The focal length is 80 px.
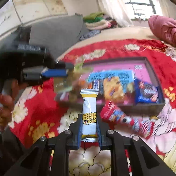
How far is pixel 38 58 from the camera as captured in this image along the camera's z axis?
0.102 m

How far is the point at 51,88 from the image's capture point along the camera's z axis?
38.0 centimetres

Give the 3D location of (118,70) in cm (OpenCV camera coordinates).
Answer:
(11.1, -6.6, 29.1)

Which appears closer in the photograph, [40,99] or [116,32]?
[40,99]

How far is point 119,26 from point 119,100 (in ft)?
8.321

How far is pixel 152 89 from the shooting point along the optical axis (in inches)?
5.69

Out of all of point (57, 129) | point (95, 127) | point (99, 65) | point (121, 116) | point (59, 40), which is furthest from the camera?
point (59, 40)

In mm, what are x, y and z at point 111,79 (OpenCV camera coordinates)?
(64, -24, 219)

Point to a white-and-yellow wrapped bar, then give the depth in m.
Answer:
(89, 115), 0.107 m

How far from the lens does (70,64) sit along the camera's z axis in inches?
6.22

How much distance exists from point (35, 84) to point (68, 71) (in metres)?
0.084

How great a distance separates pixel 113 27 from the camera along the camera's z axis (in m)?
1.421

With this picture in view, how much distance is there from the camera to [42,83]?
169 mm

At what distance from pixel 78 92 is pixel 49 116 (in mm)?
121

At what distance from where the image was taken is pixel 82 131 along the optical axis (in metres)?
0.094

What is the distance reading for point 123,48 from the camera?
0.415 m

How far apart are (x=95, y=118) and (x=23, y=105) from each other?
1.279ft

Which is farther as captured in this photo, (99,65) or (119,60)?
(99,65)
